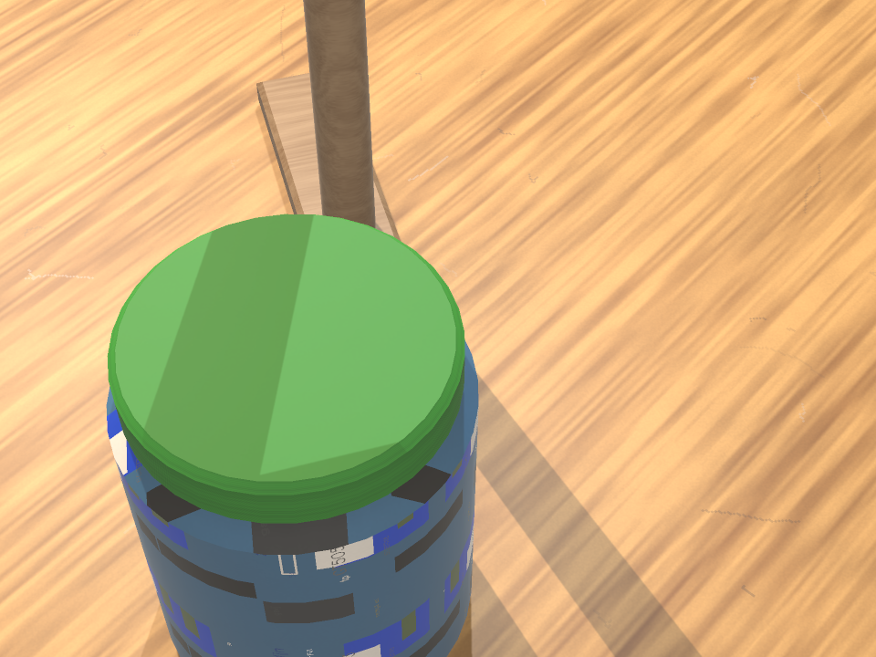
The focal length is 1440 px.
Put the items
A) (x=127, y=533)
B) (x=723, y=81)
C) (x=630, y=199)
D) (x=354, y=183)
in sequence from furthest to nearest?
(x=723, y=81) > (x=630, y=199) > (x=354, y=183) > (x=127, y=533)

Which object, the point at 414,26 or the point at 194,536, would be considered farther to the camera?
the point at 414,26

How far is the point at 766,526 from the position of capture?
41.6cm

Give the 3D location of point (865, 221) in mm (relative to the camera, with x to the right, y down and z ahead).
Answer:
(146, -37, 491)

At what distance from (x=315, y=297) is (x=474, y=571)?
120 mm

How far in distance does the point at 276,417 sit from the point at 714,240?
0.752 ft

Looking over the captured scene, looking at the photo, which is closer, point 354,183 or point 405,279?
point 405,279

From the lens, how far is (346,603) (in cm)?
32.4

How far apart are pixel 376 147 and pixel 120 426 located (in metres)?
0.217

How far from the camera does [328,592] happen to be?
318 millimetres

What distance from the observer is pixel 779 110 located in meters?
0.526

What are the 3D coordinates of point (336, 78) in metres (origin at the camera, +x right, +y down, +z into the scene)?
(-0.029, -0.071, 0.412)

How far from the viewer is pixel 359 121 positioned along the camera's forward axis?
42.8cm

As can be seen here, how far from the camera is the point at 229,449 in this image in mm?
296

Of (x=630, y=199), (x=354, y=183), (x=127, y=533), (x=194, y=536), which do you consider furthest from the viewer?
(x=630, y=199)

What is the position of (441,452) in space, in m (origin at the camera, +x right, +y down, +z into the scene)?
(0.001, 0.027, 0.315)

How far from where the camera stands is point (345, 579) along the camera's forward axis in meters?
0.316

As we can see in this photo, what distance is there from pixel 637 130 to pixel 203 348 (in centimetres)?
25.2

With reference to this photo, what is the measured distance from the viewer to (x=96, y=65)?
21.31 inches

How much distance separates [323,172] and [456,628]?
0.487 feet

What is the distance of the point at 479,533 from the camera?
0.415 m

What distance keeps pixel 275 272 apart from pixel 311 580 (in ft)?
0.228

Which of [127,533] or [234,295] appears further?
[127,533]
